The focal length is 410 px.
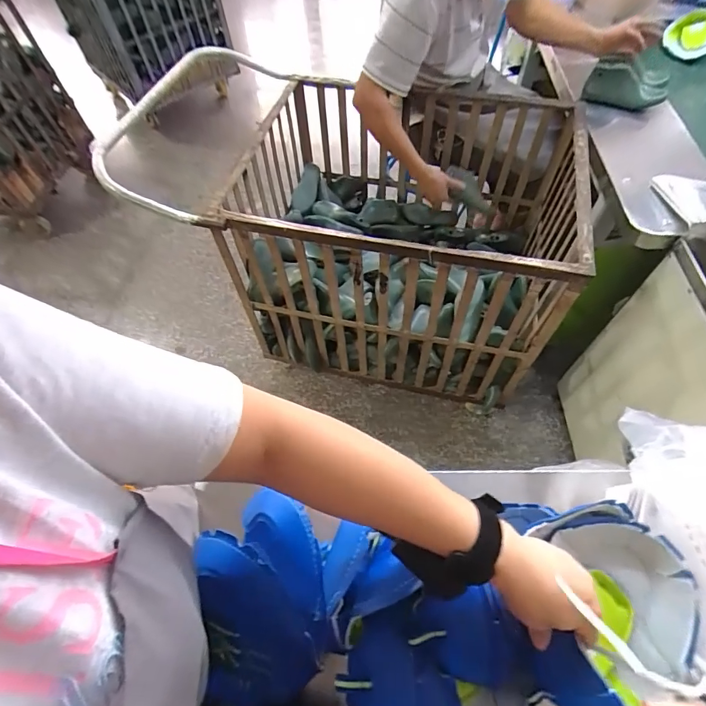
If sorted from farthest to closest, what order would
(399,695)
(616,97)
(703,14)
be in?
(703,14) → (616,97) → (399,695)

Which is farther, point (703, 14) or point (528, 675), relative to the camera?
point (703, 14)

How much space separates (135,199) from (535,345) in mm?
983

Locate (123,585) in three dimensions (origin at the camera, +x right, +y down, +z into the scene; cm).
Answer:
(-11.2, 11.4, 20.1)

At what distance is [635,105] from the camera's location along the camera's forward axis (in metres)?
1.064

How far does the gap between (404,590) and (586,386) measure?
1.096m

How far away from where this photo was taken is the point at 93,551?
19.8cm

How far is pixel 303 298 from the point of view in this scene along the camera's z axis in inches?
45.53

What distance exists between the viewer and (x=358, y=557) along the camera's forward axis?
38.5cm

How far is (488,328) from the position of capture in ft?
3.326

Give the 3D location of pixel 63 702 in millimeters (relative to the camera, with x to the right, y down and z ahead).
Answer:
(-122, 147, 173)

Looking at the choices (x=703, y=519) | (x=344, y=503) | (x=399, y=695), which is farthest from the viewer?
(x=703, y=519)

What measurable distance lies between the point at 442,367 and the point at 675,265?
58.8cm

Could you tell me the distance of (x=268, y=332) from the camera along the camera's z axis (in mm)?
1299

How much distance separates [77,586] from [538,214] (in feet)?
4.846

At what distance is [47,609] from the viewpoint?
17.0cm

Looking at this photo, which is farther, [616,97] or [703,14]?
[703,14]

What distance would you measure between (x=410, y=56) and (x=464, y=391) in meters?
0.909

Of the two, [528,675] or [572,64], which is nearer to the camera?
[528,675]

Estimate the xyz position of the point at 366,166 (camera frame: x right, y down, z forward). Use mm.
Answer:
(46, -642, 1411)

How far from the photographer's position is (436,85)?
114.0 centimetres

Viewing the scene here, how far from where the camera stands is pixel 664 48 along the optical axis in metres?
1.245

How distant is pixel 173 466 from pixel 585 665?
38.5 centimetres
